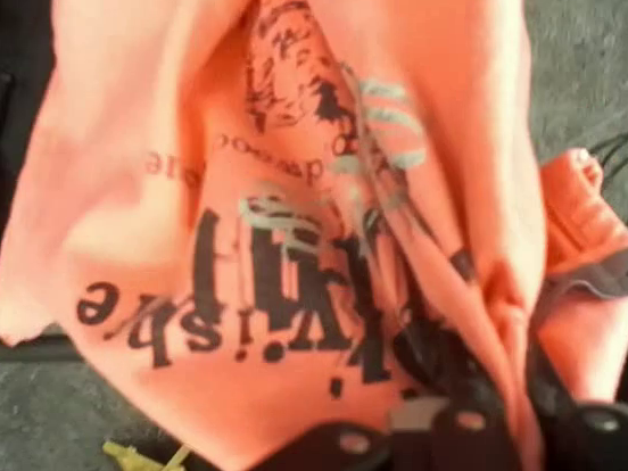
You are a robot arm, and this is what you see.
Q1. I wonder if the surface at [141, 36] is further away from the camera than the surface at [448, 354]. Answer yes or no.
A1. Yes.

Q2. If I'm looking through this camera, how far away is the surface at [510, 358]? Answer in cm. Just the number.
A2. 14.0

Q3. I'm wondering how far the surface at [141, 36] is from the surface at [448, 354]. Answer in cm. Just the number.
A3. 9.3

Q4. Quick one: depth of the surface at [7, 51]? Answer in cm. Just the number.
A4. 39.4

Q5. Of the surface at [547, 85] and the surface at [256, 241], which sits deeper in the scene?
A5. surface at [547, 85]

Q6. Checking: how far is the surface at [363, 374] from my camera right now? Answer in cm. Just the number.
A6. 15.7

Q7. What's the straight distance from the surface at [363, 374] over to the surface at [7, 51]? Answer in cm. Just the number.
A7. 30.2

